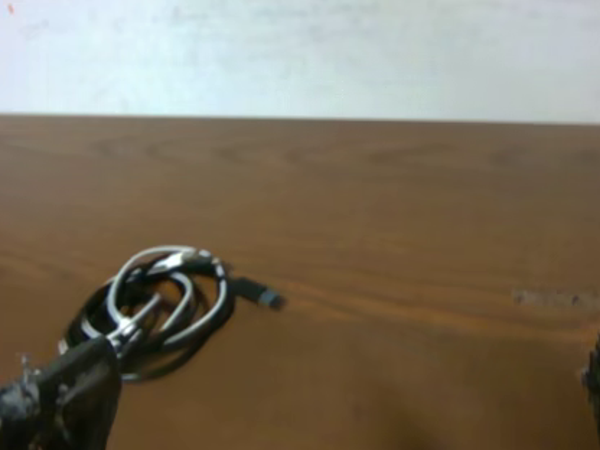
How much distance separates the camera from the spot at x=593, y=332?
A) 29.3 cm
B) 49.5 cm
A)
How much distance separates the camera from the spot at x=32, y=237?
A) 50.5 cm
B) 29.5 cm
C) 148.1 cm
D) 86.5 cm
A)
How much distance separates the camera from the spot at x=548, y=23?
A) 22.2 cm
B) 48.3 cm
B)
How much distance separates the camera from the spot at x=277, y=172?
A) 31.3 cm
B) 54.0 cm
B)
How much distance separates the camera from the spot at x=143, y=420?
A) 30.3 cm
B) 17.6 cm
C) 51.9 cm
A)
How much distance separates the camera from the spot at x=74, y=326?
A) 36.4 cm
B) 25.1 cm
A)
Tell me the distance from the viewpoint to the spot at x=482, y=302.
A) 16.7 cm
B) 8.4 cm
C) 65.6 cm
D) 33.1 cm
D)
